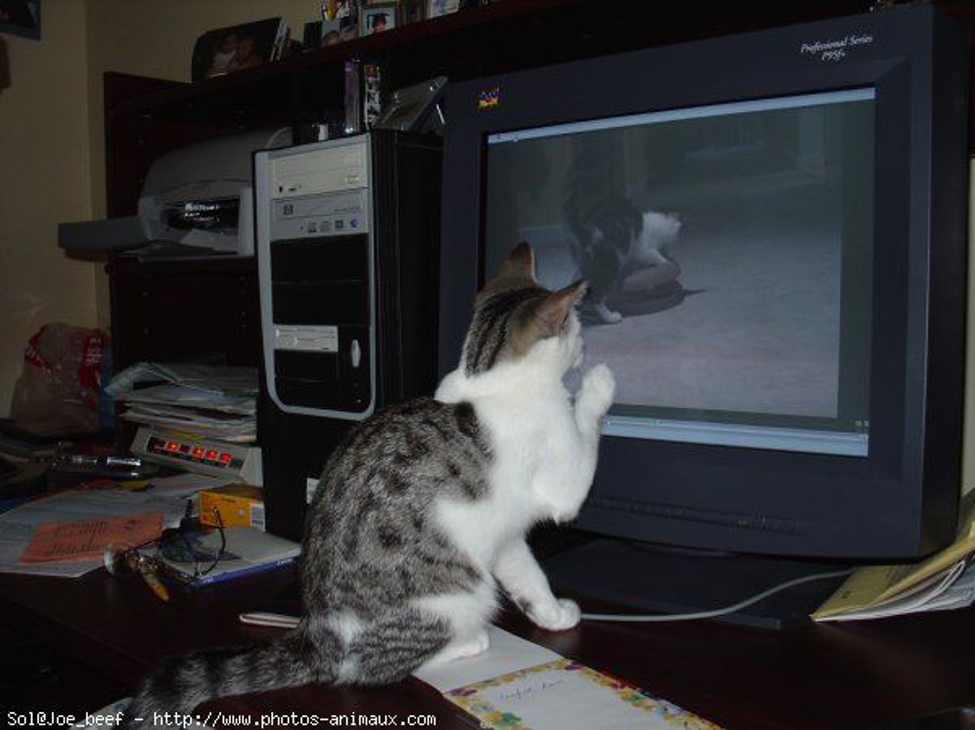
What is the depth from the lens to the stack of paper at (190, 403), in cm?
154.2
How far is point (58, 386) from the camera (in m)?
2.225
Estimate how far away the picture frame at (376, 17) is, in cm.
148.4
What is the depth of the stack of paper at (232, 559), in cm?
113.4
